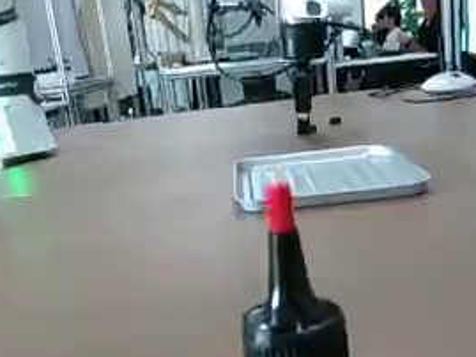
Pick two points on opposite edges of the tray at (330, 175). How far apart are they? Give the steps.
Real size: about 20.4 cm
Edges: (233, 187), (419, 166)
Size in the image = sqrt((419 - 233)^2 + (187 - 166)^2) = 187 px
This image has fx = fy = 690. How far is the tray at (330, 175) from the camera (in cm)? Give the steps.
Distance = focal length * real size / size in the image = 690 * 20.4 / 187 = 75.3 cm
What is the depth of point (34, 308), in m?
0.476
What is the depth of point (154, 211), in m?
0.724
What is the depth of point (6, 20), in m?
1.164
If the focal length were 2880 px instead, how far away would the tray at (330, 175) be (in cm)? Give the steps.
Distance = focal length * real size / size in the image = 2880 * 20.4 / 187 = 314.2 cm
